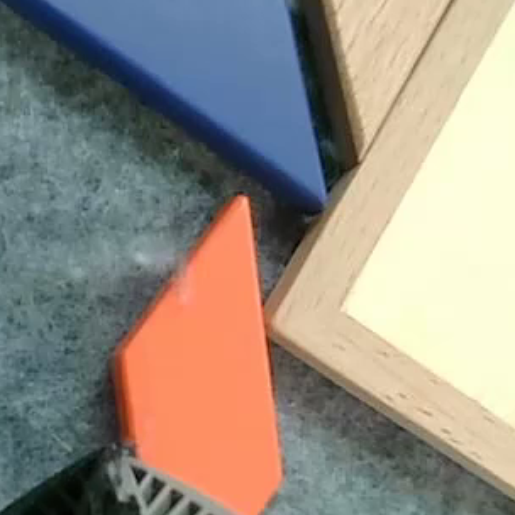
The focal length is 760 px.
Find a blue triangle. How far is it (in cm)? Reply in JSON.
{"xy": [182, 46], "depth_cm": 11.9}
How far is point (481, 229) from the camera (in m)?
0.14
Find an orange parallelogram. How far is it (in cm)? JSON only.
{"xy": [199, 368], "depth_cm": 12.1}
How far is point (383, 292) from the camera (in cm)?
13.4
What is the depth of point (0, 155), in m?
0.12
